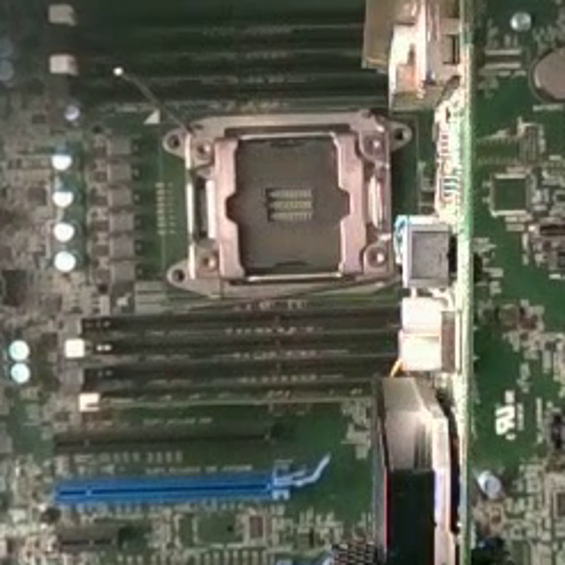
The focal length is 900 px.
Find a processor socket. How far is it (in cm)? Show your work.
Pixel: (289, 186)
Edges: (189, 206), (391, 203)
Size in pixels = √((391 - 189)² + (206 - 203)²) = 202 px
Actual size ≈ 8.3 cm
Distance from the camera = focal length · actual size / size in pixels = 900 · 8.3 / 202 = 37.0 cm
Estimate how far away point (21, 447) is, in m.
0.38
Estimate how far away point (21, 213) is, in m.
0.37
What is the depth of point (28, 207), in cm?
37.3
